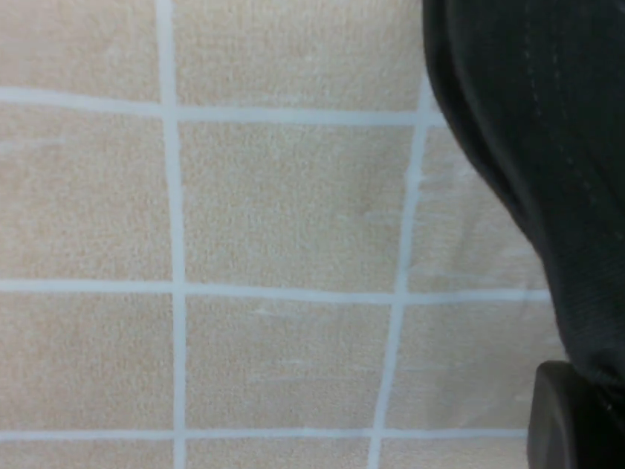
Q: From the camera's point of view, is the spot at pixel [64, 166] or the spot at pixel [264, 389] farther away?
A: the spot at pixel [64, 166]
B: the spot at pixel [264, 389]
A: B
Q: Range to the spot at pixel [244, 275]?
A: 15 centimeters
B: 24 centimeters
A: A
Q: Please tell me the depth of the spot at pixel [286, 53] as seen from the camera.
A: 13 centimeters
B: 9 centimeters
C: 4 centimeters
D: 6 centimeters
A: A
